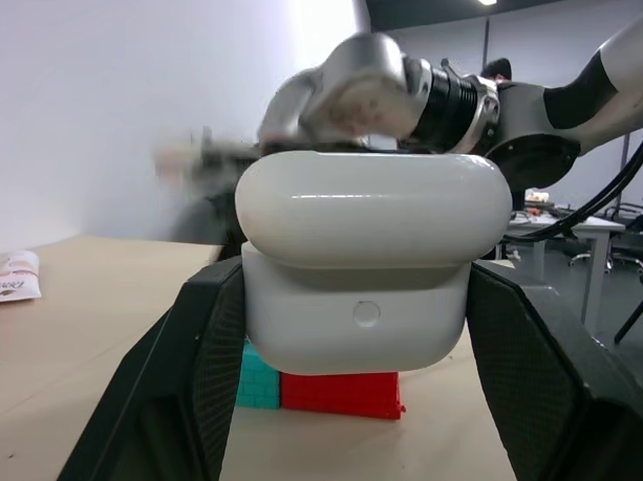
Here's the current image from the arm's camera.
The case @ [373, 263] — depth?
Around 8.1 centimeters.
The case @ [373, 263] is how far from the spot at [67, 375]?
I get 33.2 centimeters.
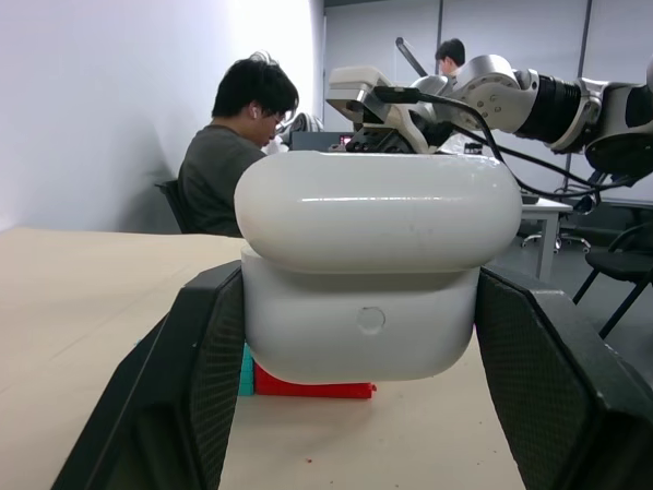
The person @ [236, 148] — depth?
Around 99.9 centimeters.
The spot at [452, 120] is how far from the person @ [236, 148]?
I get 67.9 centimeters.
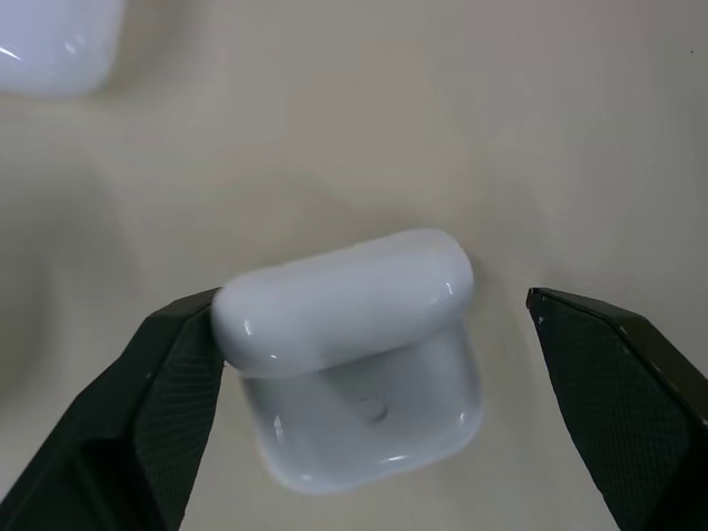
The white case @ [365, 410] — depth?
Around 9.6 centimeters.
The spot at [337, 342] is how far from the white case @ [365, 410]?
I get 2.0 centimeters.
